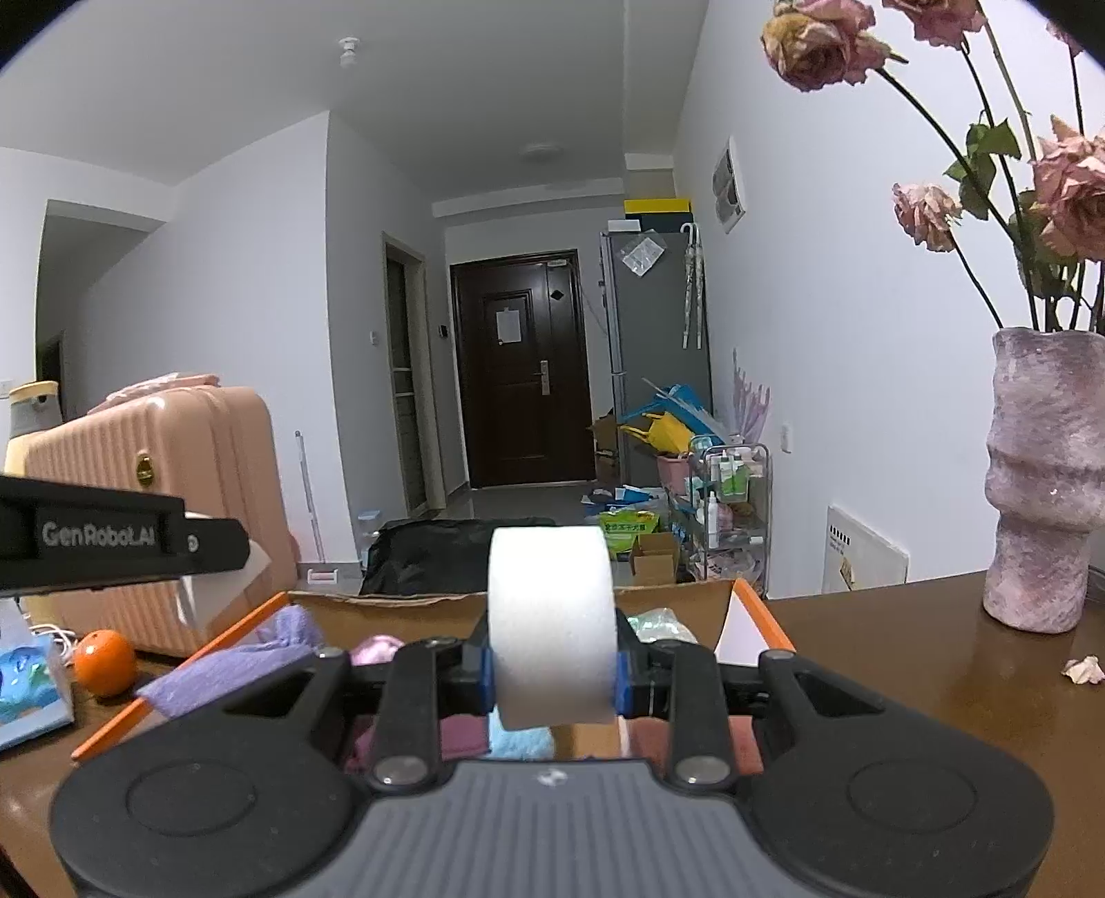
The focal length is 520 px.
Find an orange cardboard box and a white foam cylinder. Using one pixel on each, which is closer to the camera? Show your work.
Orange cardboard box: at (760, 619), depth ≈ 26.2 cm
White foam cylinder: at (551, 629), depth ≈ 10.8 cm
Comparison: 10.8 < 26.2
Answer: white foam cylinder
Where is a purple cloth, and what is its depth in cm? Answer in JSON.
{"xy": [228, 667], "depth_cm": 19.5}
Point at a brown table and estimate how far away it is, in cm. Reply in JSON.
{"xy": [933, 664], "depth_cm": 28.2}
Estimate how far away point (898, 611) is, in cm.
36.6
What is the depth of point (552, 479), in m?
4.801
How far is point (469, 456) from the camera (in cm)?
481.4
